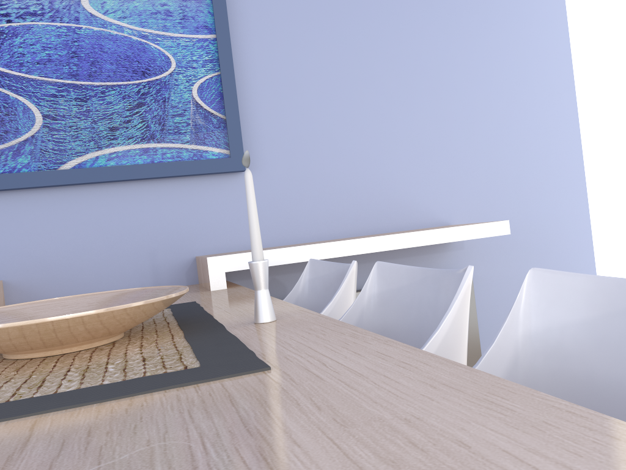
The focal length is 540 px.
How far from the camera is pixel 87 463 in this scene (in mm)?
447

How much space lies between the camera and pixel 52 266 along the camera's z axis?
2.23 m

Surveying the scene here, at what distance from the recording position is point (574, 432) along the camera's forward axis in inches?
15.6

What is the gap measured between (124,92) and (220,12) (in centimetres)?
56

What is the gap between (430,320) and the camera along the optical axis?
123cm

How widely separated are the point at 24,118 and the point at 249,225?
1535mm

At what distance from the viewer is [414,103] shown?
8.98 ft

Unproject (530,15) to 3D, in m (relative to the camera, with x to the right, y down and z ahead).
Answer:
(1.19, -1.20, 2.96)

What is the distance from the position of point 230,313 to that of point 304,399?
29.5 inches

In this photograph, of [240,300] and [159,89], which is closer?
[240,300]

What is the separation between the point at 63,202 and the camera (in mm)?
2247

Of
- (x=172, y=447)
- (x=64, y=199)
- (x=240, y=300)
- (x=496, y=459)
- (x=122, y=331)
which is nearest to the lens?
(x=496, y=459)

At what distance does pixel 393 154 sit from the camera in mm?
2697

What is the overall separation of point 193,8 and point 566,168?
212cm

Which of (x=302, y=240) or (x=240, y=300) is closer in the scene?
(x=240, y=300)

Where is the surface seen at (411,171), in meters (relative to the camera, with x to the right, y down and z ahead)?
(0.49, -0.32, 2.72)

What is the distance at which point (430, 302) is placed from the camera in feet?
4.07

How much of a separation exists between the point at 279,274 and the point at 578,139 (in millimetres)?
1863

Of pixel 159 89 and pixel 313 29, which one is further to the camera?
pixel 313 29

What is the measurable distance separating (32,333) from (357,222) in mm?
1903

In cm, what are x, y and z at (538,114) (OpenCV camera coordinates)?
(123, -66, 296)

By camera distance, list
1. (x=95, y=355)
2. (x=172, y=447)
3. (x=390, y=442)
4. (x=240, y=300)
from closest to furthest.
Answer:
(x=390, y=442)
(x=172, y=447)
(x=95, y=355)
(x=240, y=300)

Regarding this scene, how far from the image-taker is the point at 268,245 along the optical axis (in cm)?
250
